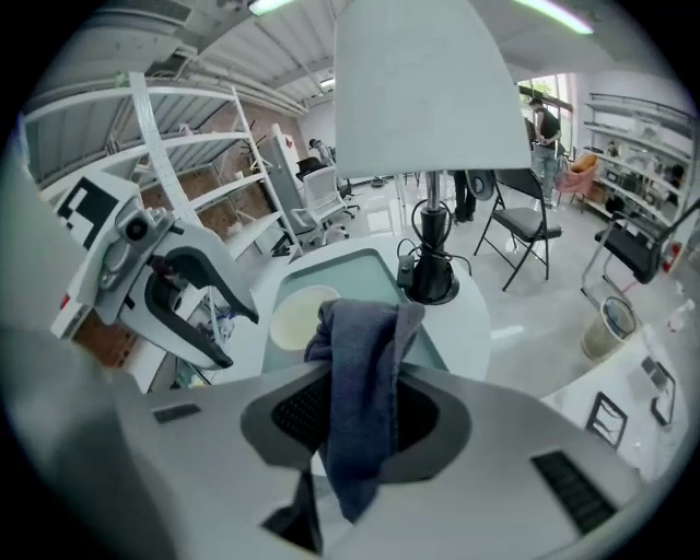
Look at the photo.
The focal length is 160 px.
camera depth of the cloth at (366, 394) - 7.5 cm
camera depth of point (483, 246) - 125.0 cm
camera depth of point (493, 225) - 142.4 cm
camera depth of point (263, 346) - 25.4 cm
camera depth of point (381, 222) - 215.3 cm
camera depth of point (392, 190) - 327.4 cm
